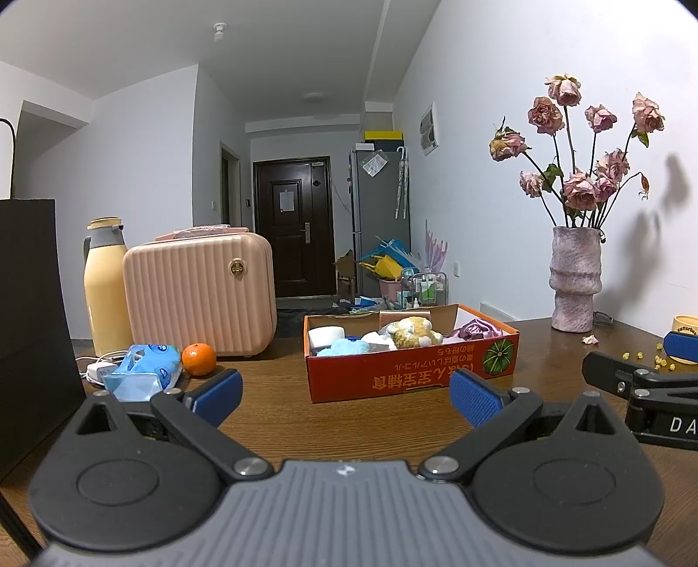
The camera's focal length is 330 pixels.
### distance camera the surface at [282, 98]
3557 mm

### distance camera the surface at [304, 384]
501 mm

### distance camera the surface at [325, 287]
5082 mm

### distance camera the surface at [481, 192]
1547 mm

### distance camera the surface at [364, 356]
427 mm

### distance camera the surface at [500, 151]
478 mm

